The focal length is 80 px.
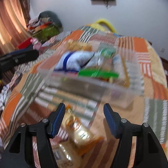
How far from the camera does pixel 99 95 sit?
6.68 inches

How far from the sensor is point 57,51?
0.248 m

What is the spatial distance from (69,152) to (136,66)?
0.753 feet

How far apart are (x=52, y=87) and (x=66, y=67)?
4.03 inches

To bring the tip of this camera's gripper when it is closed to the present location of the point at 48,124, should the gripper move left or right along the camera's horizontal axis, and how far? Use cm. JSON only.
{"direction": "left", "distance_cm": 3.8}

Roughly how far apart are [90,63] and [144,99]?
17.1 cm

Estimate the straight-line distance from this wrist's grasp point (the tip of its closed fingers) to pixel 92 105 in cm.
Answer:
6.0

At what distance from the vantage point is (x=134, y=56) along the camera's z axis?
188mm

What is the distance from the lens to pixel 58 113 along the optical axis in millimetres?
88

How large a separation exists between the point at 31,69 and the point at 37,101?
258 millimetres

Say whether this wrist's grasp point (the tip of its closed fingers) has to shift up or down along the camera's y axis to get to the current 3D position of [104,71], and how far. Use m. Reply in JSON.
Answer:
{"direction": "up", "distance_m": 0.063}

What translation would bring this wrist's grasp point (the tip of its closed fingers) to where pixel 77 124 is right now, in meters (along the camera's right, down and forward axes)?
(-0.013, 0.037, 0.010)

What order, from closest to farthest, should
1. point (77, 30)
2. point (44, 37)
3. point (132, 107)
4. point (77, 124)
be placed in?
1. point (77, 124)
2. point (132, 107)
3. point (77, 30)
4. point (44, 37)

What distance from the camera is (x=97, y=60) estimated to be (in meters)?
0.159

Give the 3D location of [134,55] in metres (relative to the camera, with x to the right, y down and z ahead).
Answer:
(0.149, -0.086, 0.192)

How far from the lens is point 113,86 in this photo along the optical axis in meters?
0.128

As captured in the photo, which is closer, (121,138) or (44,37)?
(121,138)

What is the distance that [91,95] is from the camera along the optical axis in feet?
0.617

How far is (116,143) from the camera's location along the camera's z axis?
119 mm

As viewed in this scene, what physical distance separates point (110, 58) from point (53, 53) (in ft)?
0.577

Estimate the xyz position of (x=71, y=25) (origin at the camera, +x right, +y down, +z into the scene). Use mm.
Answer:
(-255, -1210, 1328)

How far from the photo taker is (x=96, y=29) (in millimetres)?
612

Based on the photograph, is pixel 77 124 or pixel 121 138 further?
pixel 77 124

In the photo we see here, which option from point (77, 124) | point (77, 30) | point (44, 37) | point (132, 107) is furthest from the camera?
point (44, 37)

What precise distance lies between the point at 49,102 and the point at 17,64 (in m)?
0.149

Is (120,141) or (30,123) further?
(30,123)

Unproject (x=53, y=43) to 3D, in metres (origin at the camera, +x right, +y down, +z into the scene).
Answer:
(-0.408, -0.552, 0.924)
